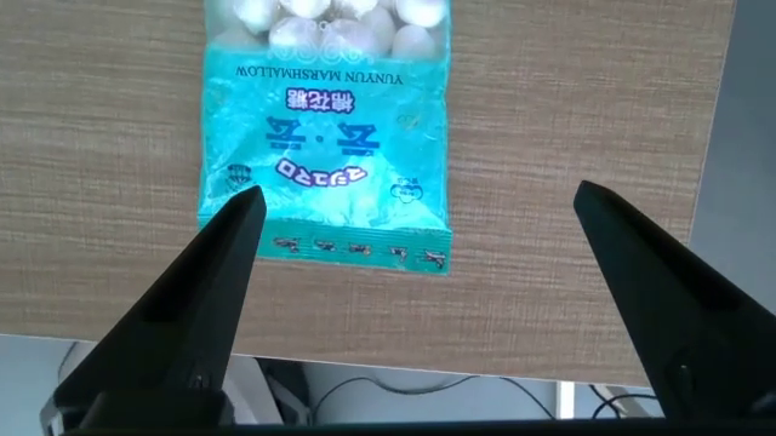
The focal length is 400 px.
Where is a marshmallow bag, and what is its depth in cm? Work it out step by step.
Pixel: (324, 109)
Edge pixels: (203, 136), (446, 136)
Apparent span = 446 − 203 = 243 px
True span ≈ 12.4 cm
Depth = focal length × true span ÷ apparent span = 400 × 12.4 ÷ 243 = 20.4 cm
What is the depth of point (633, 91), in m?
0.22
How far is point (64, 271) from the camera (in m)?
0.25
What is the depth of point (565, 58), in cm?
22.1
